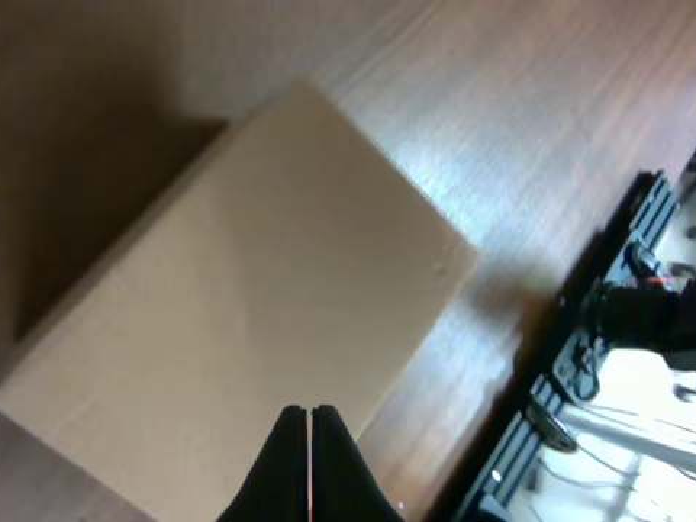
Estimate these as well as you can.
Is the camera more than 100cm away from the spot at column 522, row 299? Nope
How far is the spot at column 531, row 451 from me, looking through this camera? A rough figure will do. 47cm
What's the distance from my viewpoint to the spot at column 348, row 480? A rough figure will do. 6cm
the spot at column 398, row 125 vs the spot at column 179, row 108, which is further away The spot at column 398, row 125
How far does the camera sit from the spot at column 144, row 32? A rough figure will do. 28cm
